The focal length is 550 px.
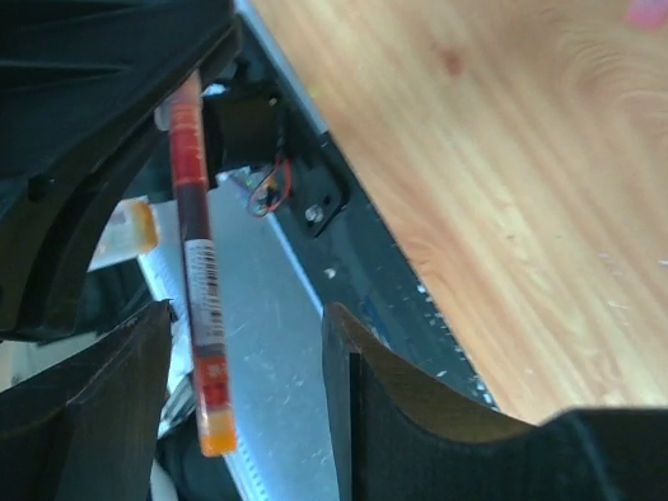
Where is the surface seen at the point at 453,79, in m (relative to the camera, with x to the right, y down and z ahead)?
(0.065, -0.094, 0.307)

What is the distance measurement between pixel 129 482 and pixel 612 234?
0.242m

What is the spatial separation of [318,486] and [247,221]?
11.39 inches

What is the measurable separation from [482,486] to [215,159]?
15.12 inches

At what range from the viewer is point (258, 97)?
0.424m

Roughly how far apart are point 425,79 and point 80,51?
213 mm

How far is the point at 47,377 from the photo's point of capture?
0.085 meters

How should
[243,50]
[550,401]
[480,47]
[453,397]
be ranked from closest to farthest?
1. [453,397]
2. [480,47]
3. [550,401]
4. [243,50]

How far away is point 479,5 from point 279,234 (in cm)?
27.5

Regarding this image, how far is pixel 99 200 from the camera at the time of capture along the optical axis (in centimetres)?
16.9

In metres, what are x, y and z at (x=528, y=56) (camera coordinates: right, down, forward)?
(0.092, -0.093, 0.270)

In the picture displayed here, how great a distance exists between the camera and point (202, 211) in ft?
0.509

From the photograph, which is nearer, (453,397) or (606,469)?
(606,469)

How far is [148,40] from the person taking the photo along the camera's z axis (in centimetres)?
15.8

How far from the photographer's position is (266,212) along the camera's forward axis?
48.7 centimetres

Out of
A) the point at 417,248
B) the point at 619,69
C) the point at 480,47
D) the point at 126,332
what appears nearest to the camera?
the point at 126,332

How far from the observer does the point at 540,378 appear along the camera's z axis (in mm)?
321

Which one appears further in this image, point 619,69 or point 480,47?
point 480,47

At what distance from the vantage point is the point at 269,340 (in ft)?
1.906

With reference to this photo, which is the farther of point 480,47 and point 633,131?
point 480,47

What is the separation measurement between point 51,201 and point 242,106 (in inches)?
11.13

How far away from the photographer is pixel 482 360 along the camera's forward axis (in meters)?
0.352

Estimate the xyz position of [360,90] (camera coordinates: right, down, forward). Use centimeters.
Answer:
(1.7, -10.7, 36.8)
